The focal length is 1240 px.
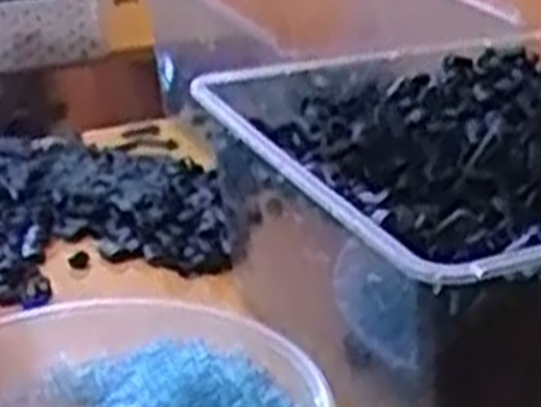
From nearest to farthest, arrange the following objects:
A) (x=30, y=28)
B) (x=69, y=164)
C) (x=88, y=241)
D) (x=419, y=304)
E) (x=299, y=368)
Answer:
(x=419, y=304) → (x=299, y=368) → (x=88, y=241) → (x=69, y=164) → (x=30, y=28)

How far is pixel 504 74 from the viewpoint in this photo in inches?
32.66

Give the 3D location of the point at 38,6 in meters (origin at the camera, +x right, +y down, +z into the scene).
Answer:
(-0.246, -0.210, 1.335)

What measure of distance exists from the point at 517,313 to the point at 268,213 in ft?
0.985

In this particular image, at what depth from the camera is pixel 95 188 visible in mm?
963

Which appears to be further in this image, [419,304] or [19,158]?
[19,158]

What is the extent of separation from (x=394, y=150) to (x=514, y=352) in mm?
200

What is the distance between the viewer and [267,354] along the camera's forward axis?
0.687 meters

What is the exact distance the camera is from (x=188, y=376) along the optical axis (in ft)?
2.156

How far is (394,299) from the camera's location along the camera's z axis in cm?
62.3

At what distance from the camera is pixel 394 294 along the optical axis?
62.1cm

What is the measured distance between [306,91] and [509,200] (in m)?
0.151

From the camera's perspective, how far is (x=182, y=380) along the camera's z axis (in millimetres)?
654

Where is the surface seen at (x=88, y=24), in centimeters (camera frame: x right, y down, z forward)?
(-19.8, -19.5, 136.6)

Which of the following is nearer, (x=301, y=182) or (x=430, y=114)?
(x=301, y=182)

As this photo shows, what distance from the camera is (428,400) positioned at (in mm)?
614

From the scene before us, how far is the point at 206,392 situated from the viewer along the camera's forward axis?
0.649 meters

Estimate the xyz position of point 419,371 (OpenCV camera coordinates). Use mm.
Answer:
(74, 84, 612)

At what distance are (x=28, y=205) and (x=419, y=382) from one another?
438 mm

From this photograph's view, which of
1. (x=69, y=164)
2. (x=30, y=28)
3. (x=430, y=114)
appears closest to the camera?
(x=430, y=114)

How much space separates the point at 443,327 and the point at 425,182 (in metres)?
0.194

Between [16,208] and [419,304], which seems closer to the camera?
[419,304]
